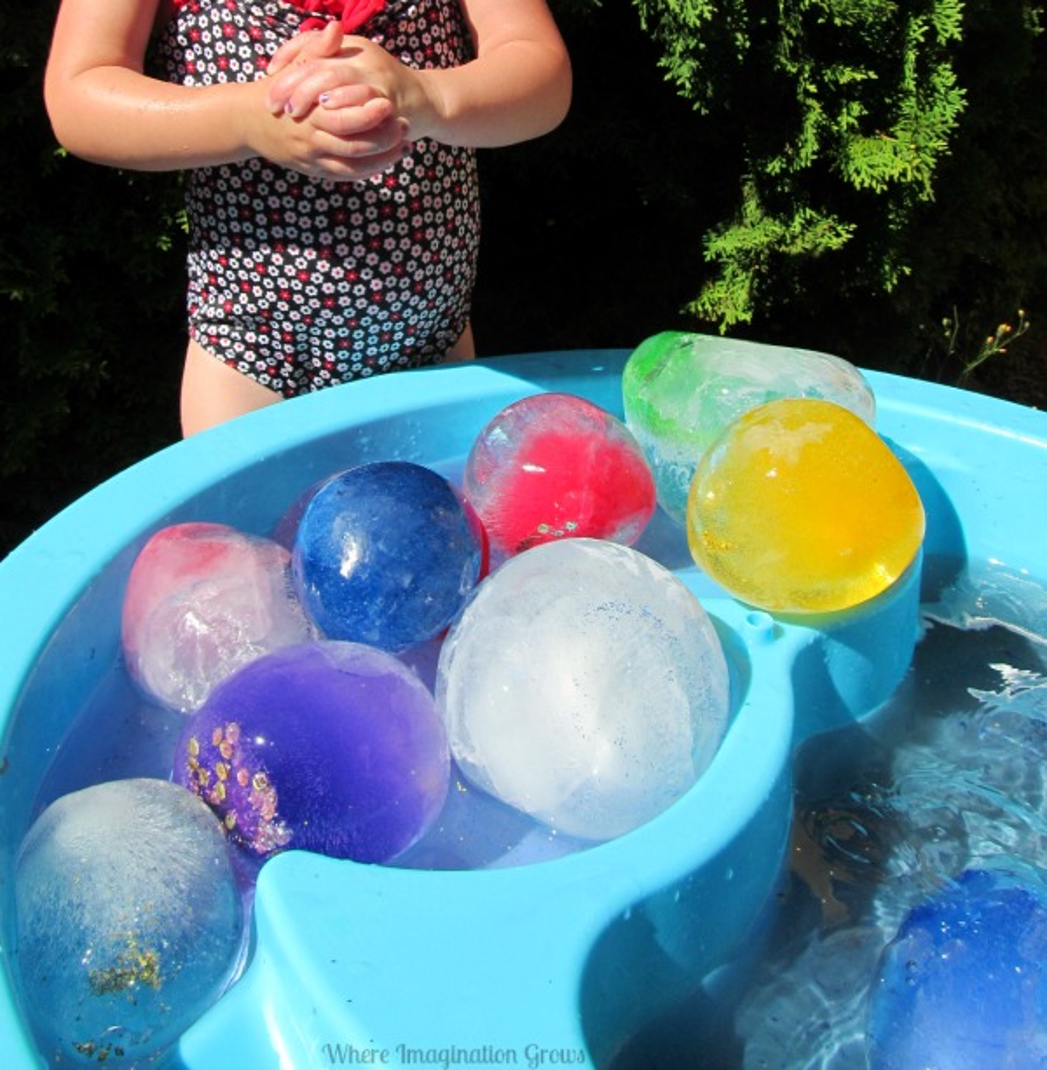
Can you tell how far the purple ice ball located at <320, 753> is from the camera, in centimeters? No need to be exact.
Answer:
81
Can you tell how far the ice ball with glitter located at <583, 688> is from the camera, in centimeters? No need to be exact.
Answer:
82
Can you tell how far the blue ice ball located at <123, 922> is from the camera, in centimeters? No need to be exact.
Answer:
76
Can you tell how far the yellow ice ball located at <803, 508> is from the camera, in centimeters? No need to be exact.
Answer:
89
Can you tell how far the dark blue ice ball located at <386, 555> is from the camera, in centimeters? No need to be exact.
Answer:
89
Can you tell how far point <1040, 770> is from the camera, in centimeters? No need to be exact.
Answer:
93
